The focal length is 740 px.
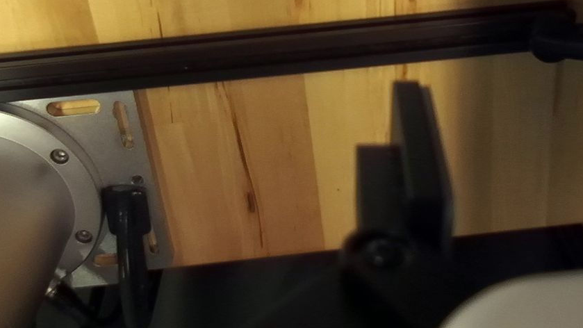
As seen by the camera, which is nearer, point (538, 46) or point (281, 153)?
point (538, 46)

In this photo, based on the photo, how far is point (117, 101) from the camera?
0.405m

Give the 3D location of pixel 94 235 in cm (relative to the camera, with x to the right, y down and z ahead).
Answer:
(-11.7, 4.2, 44.9)

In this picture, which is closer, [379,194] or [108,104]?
[379,194]

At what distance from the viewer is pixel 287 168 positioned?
433 mm

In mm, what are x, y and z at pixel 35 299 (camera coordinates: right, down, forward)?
(-120, 63, 359)

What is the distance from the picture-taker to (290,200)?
0.446 metres

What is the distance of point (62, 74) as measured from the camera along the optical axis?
0.392 m

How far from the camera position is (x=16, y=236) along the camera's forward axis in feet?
1.178

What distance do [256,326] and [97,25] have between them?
320mm

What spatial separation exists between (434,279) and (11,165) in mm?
335

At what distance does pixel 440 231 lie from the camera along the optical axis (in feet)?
0.355

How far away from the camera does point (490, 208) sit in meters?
0.453

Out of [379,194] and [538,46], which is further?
[538,46]

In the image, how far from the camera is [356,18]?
38.7cm

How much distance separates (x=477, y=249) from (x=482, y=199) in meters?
0.046

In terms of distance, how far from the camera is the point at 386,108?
0.411 meters

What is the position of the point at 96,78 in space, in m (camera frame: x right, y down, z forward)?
(-0.102, -0.045, 0.391)

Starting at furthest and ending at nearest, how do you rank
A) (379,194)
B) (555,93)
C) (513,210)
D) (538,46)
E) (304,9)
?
(513,210) > (555,93) > (304,9) > (538,46) > (379,194)

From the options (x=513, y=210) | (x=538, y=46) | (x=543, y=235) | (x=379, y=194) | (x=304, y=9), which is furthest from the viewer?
(x=543, y=235)

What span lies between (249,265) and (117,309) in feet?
0.304

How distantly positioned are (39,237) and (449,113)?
22.8cm

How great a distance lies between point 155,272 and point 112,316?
0.037 metres
